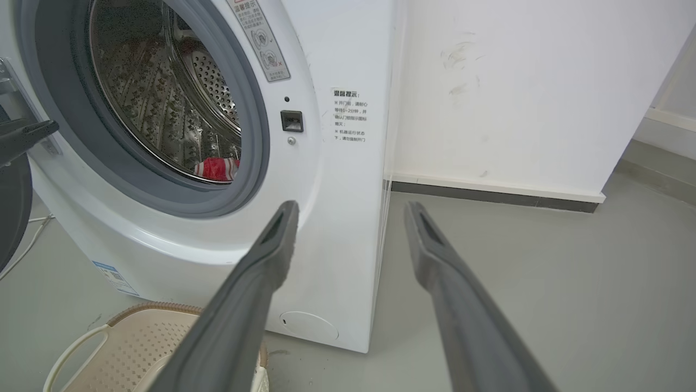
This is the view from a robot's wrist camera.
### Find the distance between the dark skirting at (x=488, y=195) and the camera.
The scene depth at the dark skirting at (x=488, y=195) is 92.1 cm.

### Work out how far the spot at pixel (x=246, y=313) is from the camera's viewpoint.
From the viewpoint of this photo, the spot at pixel (x=246, y=313) is 6.5 cm away.

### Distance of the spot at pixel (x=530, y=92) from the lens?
The distance from the camera to the spot at pixel (x=530, y=92) is 71.7 cm.

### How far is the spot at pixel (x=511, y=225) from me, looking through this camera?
The camera sees the spot at pixel (x=511, y=225) at a depth of 83.8 cm.

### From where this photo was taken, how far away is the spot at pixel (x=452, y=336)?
The distance from the camera to the spot at pixel (x=452, y=336) is 6.7 cm.

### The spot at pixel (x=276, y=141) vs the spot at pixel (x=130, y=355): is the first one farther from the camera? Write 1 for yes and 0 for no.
0

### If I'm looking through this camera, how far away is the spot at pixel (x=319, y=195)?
The range from the camera to the spot at pixel (x=319, y=195) is 30.3 cm.

